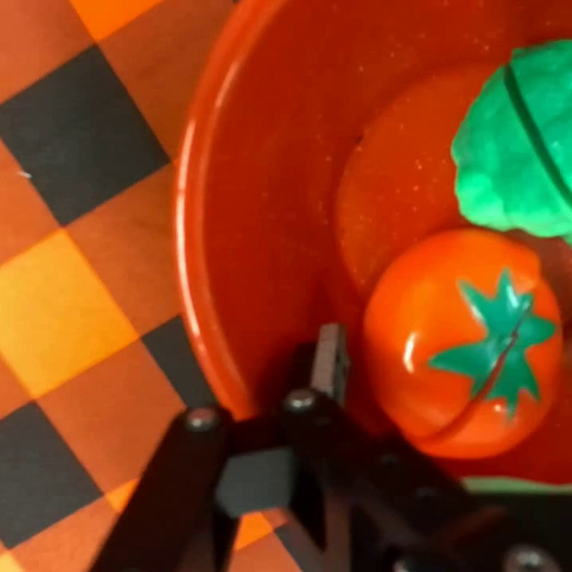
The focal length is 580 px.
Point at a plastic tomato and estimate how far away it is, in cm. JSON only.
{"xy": [416, 342], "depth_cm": 15.5}
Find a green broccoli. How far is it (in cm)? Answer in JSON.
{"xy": [552, 134], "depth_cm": 13.1}
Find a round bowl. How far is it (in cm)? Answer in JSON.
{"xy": [188, 206], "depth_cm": 14.0}
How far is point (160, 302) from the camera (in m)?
0.20
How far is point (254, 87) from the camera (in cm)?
14.3
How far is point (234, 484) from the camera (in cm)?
11.0
